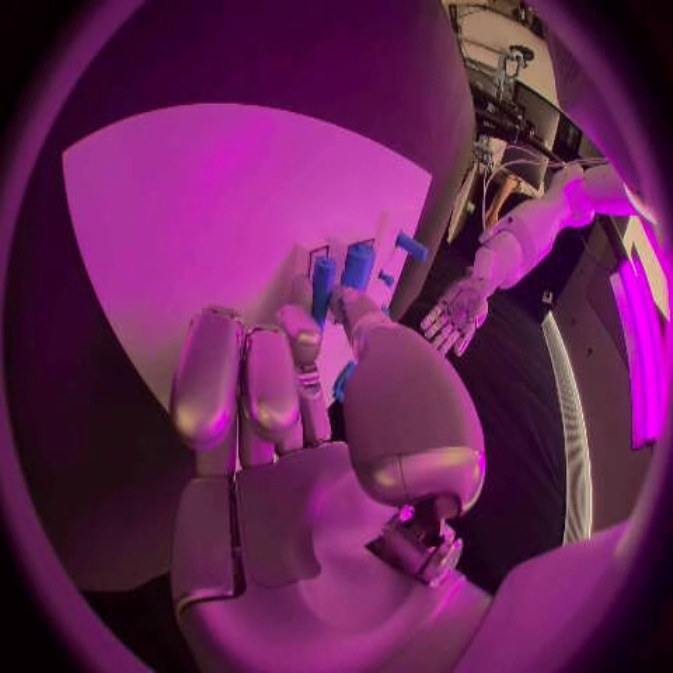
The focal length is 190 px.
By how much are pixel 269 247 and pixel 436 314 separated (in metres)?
0.38

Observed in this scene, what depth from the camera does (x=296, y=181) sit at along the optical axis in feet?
0.32

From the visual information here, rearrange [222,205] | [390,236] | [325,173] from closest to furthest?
[222,205] → [325,173] → [390,236]

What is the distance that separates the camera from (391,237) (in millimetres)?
231

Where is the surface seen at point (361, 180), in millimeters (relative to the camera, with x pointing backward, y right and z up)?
(-137, 24, 103)

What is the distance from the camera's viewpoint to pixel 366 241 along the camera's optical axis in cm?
15.3

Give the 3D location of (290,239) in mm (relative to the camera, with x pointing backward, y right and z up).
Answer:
(-115, -27, 50)

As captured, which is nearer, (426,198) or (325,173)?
(325,173)

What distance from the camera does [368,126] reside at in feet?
0.37

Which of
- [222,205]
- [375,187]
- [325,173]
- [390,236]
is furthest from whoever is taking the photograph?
[390,236]

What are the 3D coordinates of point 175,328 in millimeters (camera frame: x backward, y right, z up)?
(-79, -82, 2)

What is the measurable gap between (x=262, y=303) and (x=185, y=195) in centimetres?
7.4

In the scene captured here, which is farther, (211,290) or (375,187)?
(375,187)

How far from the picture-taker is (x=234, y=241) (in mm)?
87

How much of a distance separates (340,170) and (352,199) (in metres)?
0.03

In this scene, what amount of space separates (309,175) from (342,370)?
0.900 ft

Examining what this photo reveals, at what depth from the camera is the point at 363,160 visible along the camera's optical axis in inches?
5.05

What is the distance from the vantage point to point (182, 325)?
82 mm

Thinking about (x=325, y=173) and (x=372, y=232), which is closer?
(x=325, y=173)

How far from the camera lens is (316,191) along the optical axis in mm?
112

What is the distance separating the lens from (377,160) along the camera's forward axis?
0.14 meters

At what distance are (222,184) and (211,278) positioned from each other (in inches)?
1.51
